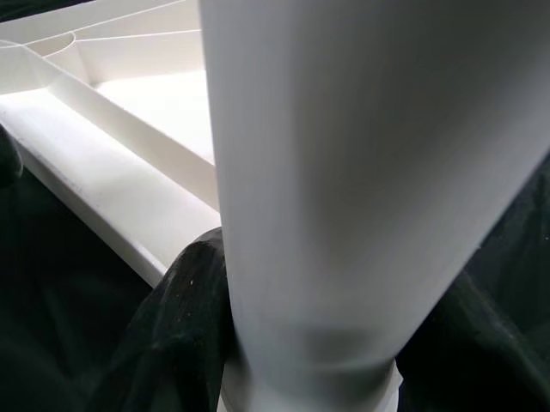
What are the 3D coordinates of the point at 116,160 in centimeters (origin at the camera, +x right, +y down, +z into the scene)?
(-8.7, -2.3, 19.1)

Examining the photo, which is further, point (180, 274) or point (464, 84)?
point (180, 274)

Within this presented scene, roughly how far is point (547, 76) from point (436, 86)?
0.013m

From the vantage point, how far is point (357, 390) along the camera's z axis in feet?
0.208

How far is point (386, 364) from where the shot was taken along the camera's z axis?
0.206 ft

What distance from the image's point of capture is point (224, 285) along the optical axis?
6.3 cm

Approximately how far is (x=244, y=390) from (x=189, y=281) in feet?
0.089

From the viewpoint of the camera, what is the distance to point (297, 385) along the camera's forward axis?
0.062 meters

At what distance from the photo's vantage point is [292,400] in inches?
2.56

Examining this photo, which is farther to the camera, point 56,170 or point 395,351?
point 56,170

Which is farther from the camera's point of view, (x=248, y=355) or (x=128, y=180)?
(x=128, y=180)

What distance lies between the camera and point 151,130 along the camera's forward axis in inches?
7.20

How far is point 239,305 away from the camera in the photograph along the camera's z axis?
62 mm

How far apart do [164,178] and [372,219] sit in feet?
0.488

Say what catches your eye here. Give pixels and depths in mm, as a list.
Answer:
- leg (343, 172): 47 mm

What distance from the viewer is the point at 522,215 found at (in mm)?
181

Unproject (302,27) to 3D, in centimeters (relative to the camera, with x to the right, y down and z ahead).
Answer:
(0.3, -2.0, 4.0)
